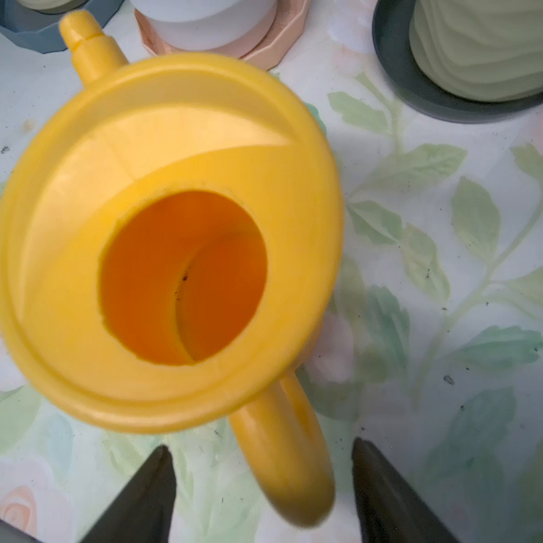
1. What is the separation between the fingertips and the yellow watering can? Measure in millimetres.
87
